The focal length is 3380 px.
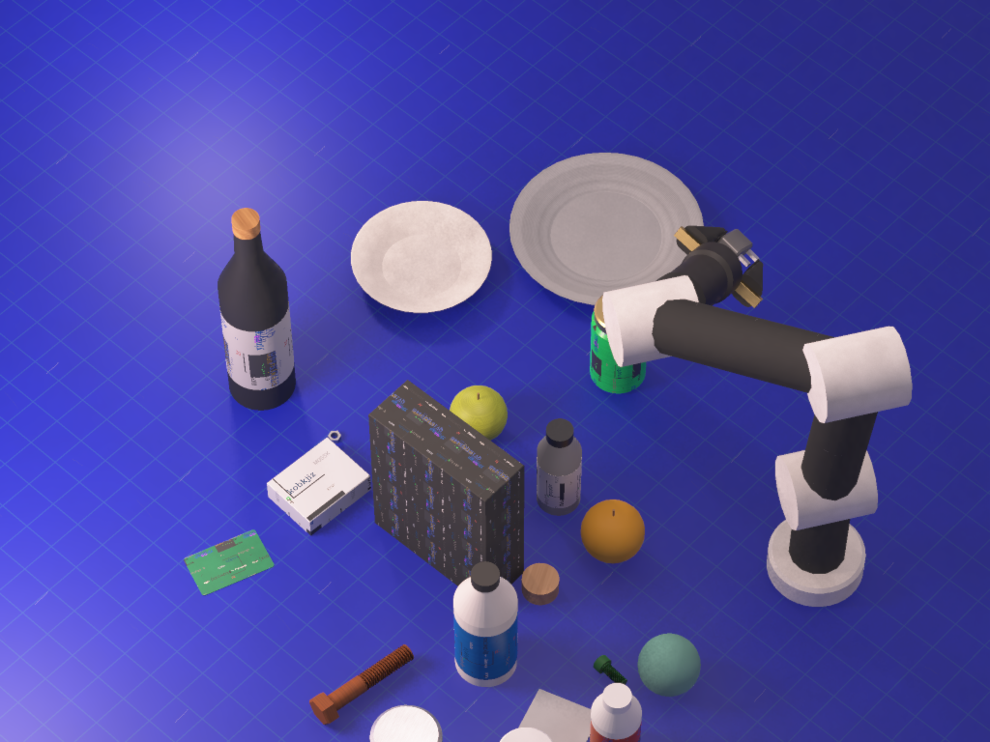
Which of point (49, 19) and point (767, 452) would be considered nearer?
point (767, 452)

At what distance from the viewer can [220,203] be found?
3983 millimetres

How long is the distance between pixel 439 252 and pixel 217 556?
0.480 metres

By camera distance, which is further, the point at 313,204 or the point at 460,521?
the point at 313,204

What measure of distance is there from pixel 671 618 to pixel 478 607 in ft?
0.855

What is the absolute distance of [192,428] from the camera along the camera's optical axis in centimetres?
379.5

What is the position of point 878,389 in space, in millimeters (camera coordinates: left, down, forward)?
(-374, 18, 3295)

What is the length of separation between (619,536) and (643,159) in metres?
0.558

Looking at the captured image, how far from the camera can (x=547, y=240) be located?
3942 millimetres

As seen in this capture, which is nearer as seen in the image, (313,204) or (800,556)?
(800,556)

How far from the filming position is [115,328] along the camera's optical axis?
12.716 ft

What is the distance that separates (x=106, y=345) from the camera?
386.2 centimetres

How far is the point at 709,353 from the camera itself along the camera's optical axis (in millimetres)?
3425

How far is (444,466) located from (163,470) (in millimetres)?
404

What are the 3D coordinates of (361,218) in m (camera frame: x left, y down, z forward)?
(0.157, -0.179, 3.968)

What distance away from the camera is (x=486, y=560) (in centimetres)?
357.8

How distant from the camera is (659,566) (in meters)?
3.685

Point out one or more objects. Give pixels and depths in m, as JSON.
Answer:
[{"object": "bottle", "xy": [255, 320], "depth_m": 3.670}, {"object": "plate", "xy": [600, 224], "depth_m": 3.957}]
